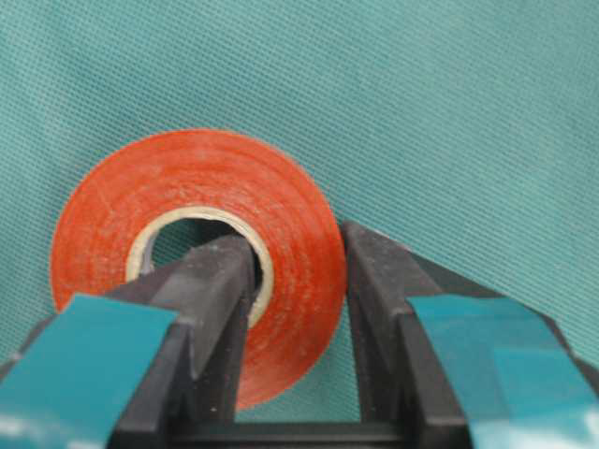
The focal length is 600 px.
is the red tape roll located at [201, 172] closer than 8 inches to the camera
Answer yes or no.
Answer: Yes.
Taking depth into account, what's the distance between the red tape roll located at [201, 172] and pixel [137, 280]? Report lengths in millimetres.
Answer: 33 millimetres.
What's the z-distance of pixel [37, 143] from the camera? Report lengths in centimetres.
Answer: 15.6 centimetres.
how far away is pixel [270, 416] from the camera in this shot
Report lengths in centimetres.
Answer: 17.2 centimetres.
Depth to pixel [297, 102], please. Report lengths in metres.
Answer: 0.154 metres.
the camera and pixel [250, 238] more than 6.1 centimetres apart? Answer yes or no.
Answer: Yes.
